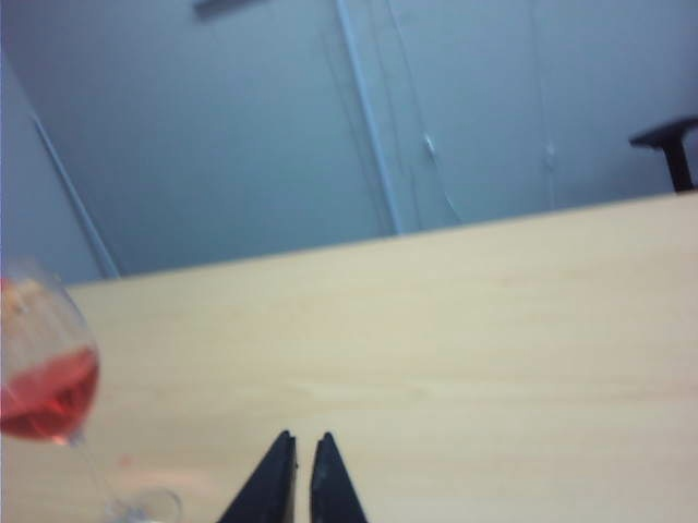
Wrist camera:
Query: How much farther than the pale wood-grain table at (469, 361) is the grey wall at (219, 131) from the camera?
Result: The depth of the grey wall at (219, 131) exceeds that of the pale wood-grain table at (469, 361) by 1.7 m.
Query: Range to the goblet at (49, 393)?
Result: Measured from the camera, the goblet at (49, 393) is 0.3 m away.
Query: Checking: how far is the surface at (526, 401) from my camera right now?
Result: In this image, the depth of the surface at (526, 401) is roughly 0.4 m.
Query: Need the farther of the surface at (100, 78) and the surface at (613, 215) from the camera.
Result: Of the surface at (100, 78) and the surface at (613, 215), the camera is farther from the surface at (100, 78).
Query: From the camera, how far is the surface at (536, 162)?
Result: The camera is separated from the surface at (536, 162) by 1.8 m.
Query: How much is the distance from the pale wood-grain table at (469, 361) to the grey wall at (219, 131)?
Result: Measured in 3D, the distance from the pale wood-grain table at (469, 361) to the grey wall at (219, 131) is 1.9 m.
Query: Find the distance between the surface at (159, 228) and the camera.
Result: The estimated depth of the surface at (159, 228) from the camera is 2.4 m.
